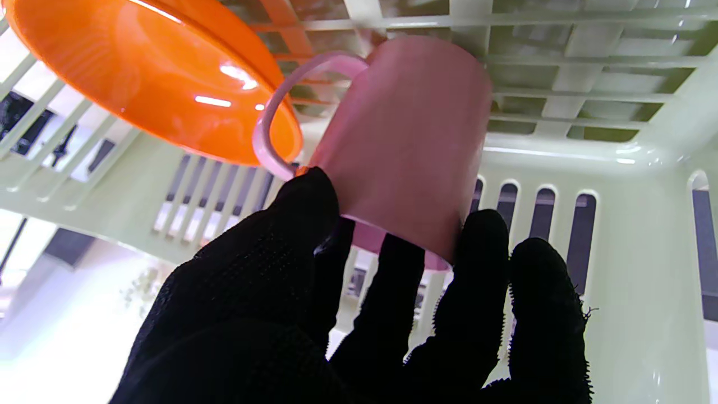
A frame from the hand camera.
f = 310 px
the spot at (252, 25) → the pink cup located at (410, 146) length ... 0.119 meters
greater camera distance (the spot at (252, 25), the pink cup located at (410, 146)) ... the spot at (252, 25)
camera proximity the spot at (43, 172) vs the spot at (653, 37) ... the spot at (653, 37)
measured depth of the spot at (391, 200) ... 0.106 meters
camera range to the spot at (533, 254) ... 0.102 meters
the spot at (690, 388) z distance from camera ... 0.121 meters
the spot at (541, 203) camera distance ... 0.188 meters
